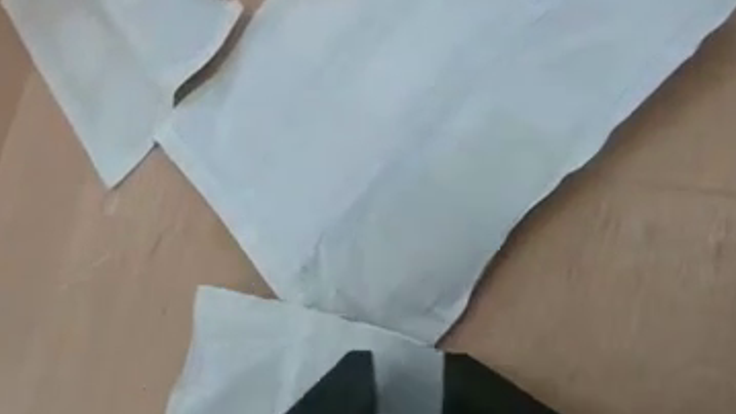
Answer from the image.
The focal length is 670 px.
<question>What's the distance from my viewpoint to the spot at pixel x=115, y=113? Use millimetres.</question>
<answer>163 millimetres</answer>
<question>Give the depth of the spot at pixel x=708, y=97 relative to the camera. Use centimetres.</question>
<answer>10.8 centimetres</answer>
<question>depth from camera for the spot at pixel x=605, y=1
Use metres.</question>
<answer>0.115 metres</answer>
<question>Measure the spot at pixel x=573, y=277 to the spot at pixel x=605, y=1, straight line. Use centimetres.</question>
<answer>4.7 centimetres</answer>
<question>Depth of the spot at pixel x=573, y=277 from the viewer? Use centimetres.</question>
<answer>10.8 centimetres</answer>
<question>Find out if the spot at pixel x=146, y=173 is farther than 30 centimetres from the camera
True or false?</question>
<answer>false</answer>
